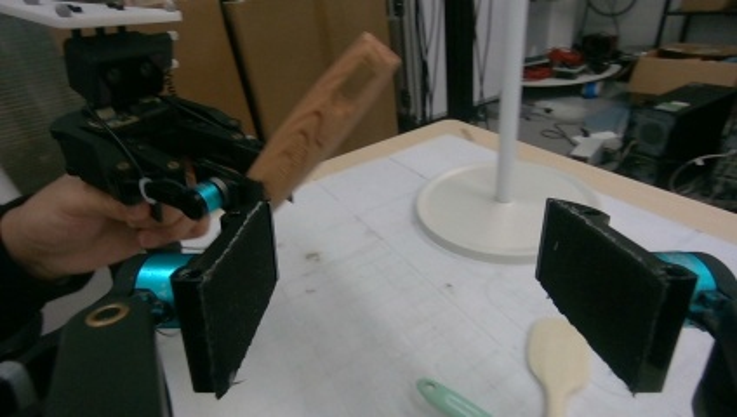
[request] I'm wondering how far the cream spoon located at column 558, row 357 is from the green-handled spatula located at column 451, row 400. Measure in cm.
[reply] I'd say 9.5cm.
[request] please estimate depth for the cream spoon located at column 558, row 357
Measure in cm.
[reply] I'd estimate 27.9cm.
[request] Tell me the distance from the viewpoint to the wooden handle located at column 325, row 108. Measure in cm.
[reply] It's roughly 15.3cm from the lens.
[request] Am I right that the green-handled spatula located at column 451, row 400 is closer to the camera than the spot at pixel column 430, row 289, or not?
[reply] Yes
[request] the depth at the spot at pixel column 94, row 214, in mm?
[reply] Its depth is about 224mm.
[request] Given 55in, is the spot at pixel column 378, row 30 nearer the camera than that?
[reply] No
